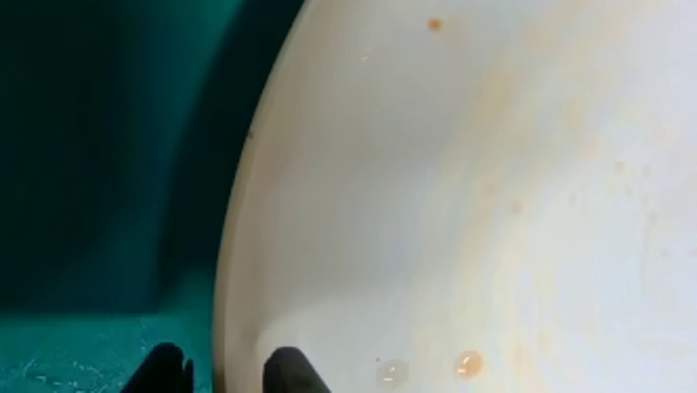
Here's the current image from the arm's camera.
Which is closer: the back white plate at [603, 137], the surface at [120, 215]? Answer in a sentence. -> Depth-wise, of the back white plate at [603, 137] and the surface at [120, 215], the nearer is the surface at [120, 215].
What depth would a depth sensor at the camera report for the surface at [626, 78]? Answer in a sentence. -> The image puts the surface at [626, 78] at a depth of 0.122 meters.
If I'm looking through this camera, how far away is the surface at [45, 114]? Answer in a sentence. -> The camera is separated from the surface at [45, 114] by 0.093 meters.
